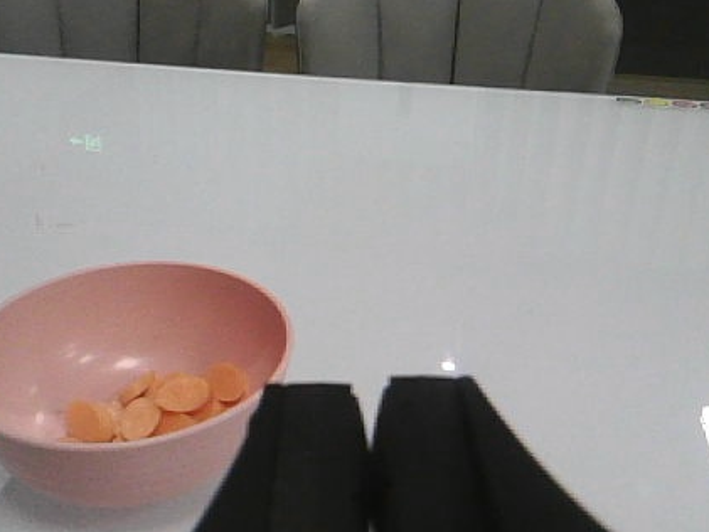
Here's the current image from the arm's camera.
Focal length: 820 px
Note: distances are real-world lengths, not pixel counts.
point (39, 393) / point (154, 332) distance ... 58 millimeters
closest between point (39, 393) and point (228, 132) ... Point (39, 393)
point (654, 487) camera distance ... 365 millimeters
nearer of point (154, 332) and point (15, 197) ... Point (154, 332)
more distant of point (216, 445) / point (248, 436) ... Point (216, 445)
